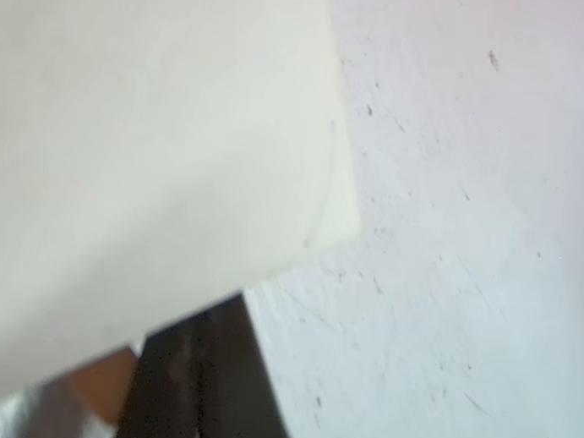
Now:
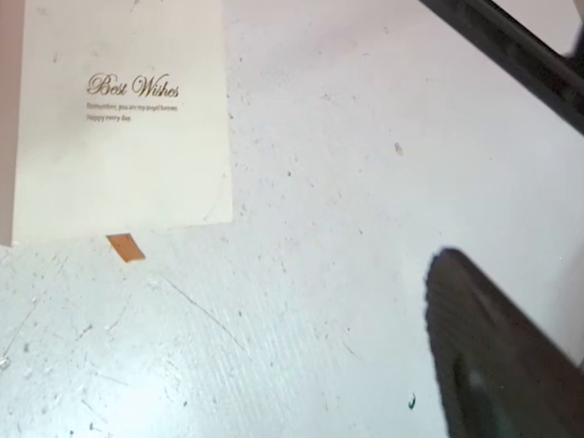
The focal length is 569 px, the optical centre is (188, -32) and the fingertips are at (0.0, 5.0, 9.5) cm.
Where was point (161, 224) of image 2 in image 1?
[205, 272]
